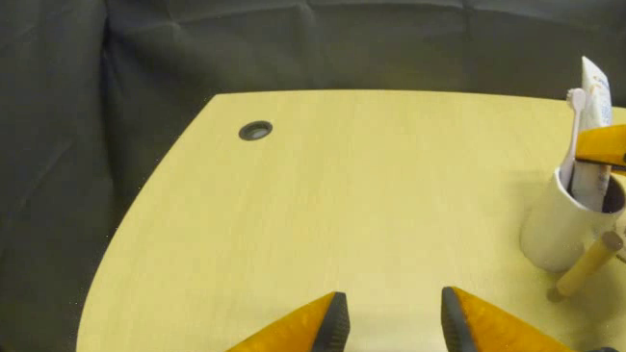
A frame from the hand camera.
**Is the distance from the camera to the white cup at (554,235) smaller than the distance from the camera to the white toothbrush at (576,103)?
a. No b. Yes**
a

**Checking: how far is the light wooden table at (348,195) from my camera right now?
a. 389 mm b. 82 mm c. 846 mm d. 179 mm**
a

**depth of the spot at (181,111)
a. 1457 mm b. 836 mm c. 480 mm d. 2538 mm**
b

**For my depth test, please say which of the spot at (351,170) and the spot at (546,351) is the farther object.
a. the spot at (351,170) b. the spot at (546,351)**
a

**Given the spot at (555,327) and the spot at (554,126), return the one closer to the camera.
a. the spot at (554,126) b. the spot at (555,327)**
b

